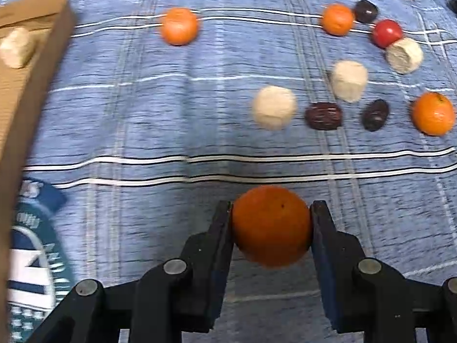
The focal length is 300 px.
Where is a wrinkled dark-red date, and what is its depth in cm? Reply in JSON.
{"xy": [323, 116], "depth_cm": 20.0}
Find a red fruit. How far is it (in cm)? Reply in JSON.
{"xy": [385, 32], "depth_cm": 25.5}
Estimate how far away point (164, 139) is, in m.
0.187
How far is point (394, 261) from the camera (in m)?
0.162
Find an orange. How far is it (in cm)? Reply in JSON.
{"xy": [269, 217], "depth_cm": 10.2}
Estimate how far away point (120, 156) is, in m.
0.175
